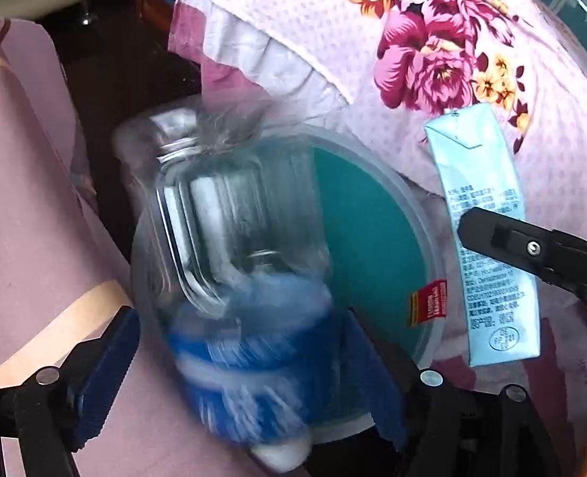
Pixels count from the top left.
Estimate the camera's range to the floral quilt @ (431, 23). (Unit: m)
0.226 m
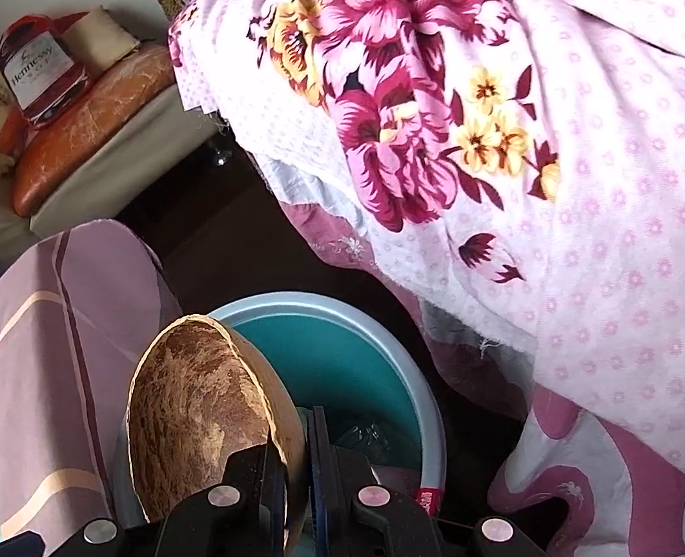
Estimate the camera's range to the striped tabletop @ (31, 357). (Unit: m)
0.257 m
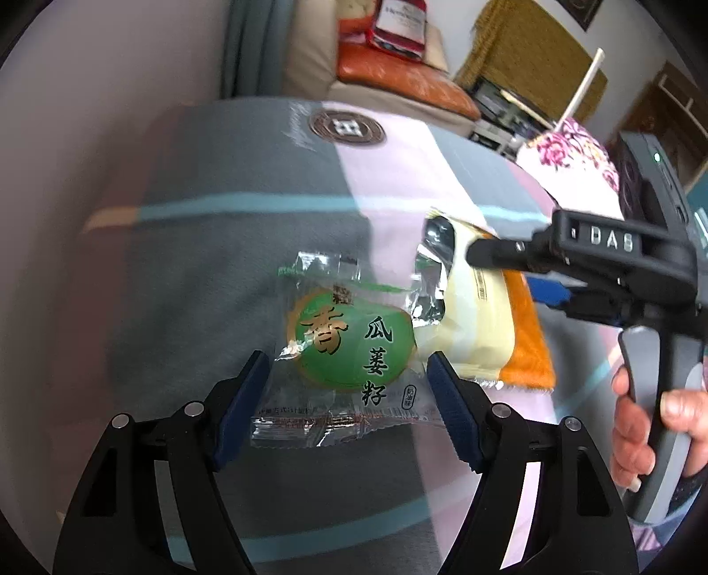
Estimate the camera's range to the spot at (292, 231). (Unit: m)
0.167 m
